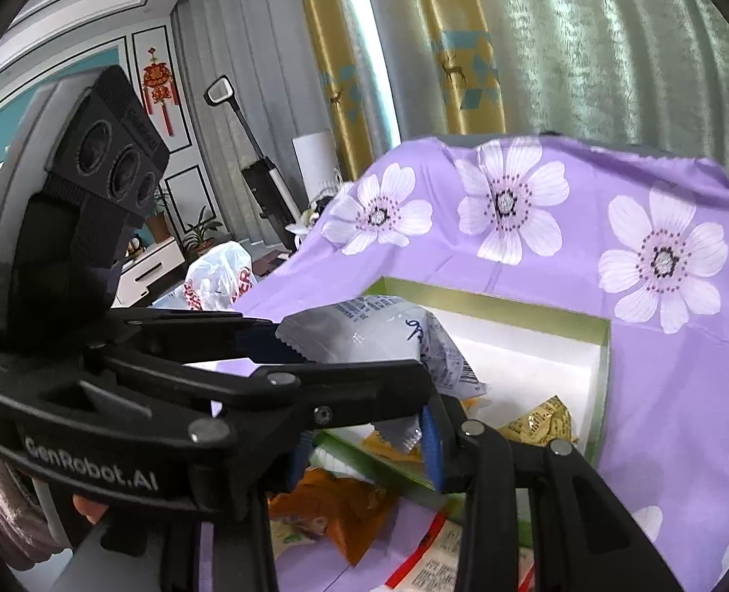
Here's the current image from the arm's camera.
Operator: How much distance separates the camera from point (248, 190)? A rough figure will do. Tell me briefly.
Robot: Roughly 185 cm from the viewpoint.
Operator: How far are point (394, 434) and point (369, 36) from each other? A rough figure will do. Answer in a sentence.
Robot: I get 116 cm.
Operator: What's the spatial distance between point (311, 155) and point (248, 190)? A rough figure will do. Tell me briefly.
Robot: Around 97 cm, point to point.
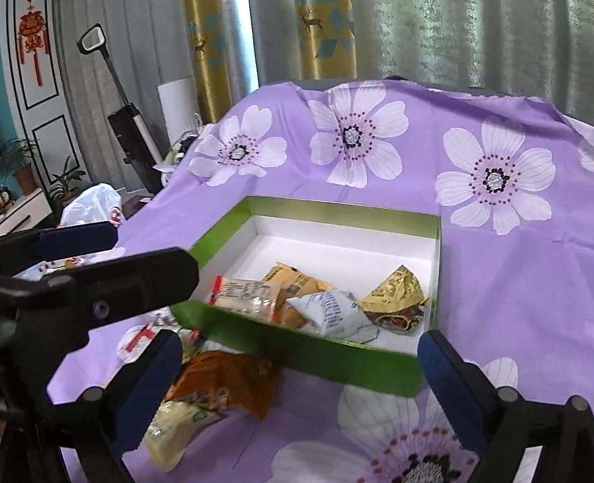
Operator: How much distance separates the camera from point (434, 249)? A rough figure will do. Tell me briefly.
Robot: Roughly 34 cm from the viewpoint.
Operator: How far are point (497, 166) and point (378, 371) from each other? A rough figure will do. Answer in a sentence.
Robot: I get 44 cm.
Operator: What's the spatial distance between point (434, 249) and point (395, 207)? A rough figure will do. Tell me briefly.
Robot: Around 16 cm, point to point.
